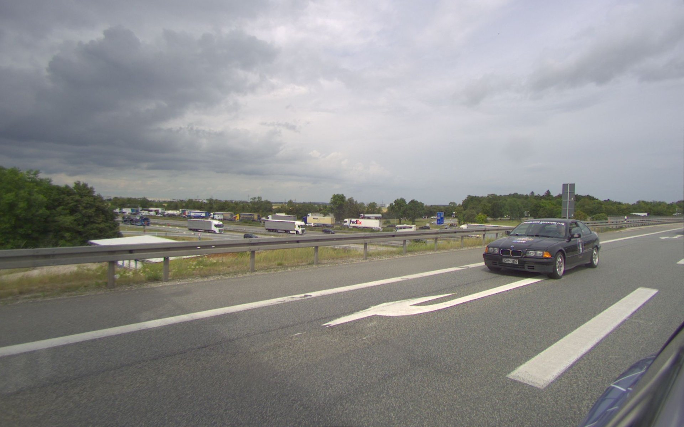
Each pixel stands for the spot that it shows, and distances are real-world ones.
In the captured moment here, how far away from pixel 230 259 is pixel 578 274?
32.3ft

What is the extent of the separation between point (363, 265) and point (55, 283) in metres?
7.16

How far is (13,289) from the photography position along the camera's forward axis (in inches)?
282

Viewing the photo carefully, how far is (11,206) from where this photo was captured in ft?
212

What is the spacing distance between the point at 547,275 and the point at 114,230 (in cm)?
8992

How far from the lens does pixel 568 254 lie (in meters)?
8.29

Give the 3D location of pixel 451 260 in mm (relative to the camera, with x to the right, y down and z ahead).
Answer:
(3415, 1469, 10556)

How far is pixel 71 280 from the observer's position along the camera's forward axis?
8.60 metres

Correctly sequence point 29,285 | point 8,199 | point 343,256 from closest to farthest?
point 29,285
point 343,256
point 8,199

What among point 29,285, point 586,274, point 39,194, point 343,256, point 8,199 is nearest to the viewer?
point 29,285

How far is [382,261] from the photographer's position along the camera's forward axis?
10.2 meters

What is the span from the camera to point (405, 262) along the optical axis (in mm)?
9959

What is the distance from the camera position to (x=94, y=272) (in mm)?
9326

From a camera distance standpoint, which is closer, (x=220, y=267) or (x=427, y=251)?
(x=220, y=267)

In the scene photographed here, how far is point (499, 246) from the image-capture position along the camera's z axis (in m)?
8.83

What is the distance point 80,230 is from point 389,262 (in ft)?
275

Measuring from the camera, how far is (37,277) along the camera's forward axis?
8.51m

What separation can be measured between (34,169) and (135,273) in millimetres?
86820

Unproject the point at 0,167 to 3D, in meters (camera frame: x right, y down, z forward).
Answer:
(-61.52, -7.41, 64.50)

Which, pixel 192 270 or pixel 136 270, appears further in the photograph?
pixel 136 270

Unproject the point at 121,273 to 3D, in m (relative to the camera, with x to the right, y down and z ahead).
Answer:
(-5.67, 1.61, 9.28)

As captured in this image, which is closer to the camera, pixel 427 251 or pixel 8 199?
pixel 427 251

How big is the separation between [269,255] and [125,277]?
196 inches
